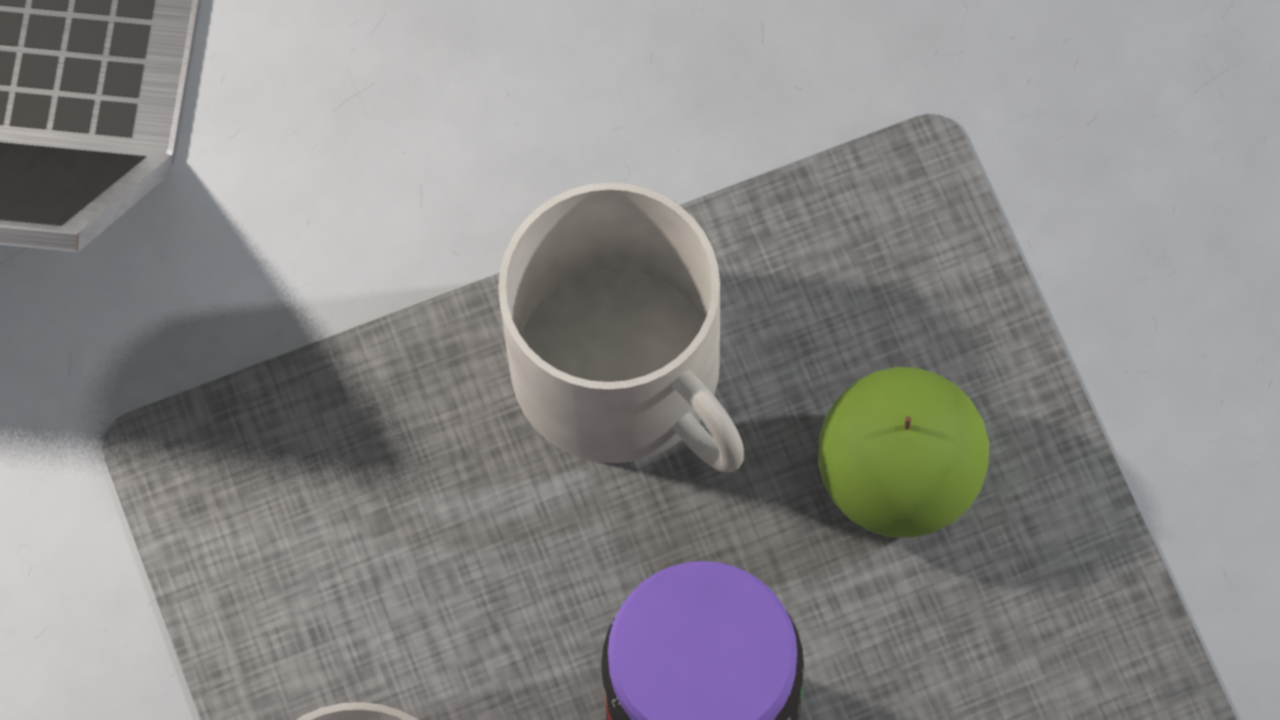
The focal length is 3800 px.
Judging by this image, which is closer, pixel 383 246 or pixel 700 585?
pixel 700 585

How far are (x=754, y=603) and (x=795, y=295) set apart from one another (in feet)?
0.728

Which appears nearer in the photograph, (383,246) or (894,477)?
(894,477)

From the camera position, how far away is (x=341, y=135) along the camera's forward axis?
1.672m

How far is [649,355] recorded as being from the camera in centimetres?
162.8

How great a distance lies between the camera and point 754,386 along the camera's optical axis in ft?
5.337

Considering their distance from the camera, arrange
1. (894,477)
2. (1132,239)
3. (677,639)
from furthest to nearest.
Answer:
(1132,239) > (894,477) > (677,639)

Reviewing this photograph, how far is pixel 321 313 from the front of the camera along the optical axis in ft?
5.392

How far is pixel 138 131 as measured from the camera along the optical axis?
1661 millimetres

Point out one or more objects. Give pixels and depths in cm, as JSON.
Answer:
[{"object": "mug", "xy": [615, 321], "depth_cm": 163.4}]

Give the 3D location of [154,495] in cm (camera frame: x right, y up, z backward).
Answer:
(-20.6, -5.8, -161.5)

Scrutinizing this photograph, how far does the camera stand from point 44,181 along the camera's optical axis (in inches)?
61.88

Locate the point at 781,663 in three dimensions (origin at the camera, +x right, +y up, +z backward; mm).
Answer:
(54, -116, -1448)

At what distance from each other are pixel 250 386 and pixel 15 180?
0.457ft

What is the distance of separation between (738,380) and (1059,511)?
14.8 centimetres

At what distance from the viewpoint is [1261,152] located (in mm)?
1661

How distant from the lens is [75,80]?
5.477 feet

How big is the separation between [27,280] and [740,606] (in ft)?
1.260
